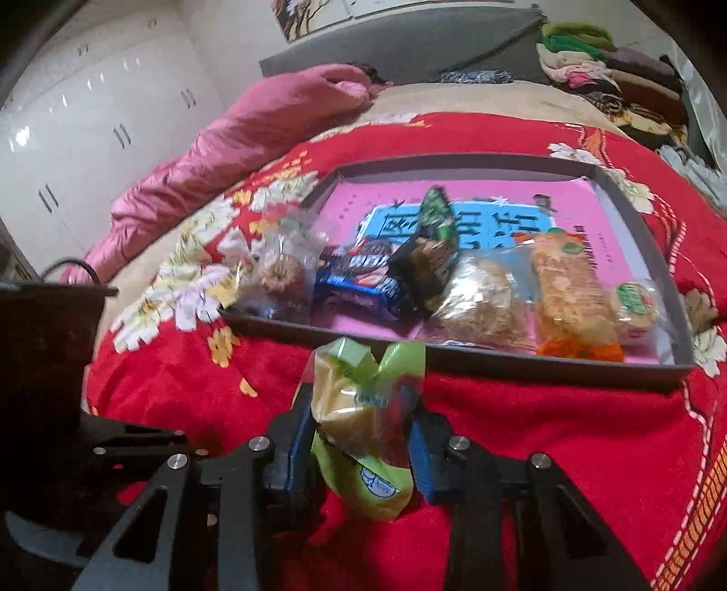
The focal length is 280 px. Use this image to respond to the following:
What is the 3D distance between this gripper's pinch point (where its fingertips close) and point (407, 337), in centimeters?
4.6

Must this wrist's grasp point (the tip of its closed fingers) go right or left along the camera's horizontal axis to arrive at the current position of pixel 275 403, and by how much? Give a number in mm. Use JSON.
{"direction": "left", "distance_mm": 51}

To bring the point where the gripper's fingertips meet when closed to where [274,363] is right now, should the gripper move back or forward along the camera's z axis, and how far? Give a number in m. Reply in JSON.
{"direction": "forward", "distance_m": 0.032}

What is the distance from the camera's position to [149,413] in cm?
16.0

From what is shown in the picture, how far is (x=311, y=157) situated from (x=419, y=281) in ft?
1.41

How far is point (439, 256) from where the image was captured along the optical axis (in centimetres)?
13.1

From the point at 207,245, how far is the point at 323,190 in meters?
0.16

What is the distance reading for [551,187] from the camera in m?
0.20

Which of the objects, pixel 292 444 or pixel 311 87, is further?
pixel 311 87

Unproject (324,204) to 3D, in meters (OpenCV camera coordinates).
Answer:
(-0.039, -0.121, 0.280)

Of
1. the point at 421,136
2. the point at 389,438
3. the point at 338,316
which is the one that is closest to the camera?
the point at 389,438

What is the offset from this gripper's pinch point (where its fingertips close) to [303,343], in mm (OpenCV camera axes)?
(-33, -22, 27)

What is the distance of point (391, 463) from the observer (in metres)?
0.10

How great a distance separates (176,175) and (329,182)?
0.52 m

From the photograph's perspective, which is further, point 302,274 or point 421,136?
point 421,136

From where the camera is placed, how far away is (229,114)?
1.768ft

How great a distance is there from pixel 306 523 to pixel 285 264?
0.14 metres

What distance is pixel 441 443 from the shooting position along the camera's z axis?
7.8 centimetres

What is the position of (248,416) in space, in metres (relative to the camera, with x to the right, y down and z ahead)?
(-0.070, 0.061, 0.157)

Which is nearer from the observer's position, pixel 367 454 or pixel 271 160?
pixel 367 454

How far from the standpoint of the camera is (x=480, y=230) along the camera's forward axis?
0.635 feet

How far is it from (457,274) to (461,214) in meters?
0.11

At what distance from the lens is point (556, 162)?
192mm

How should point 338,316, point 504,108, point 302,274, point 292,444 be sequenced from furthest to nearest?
point 504,108 → point 338,316 → point 302,274 → point 292,444

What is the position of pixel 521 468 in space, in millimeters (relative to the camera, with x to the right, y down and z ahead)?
(48, 45, 64)

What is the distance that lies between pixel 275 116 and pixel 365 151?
15.32 inches

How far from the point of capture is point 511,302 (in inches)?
4.60
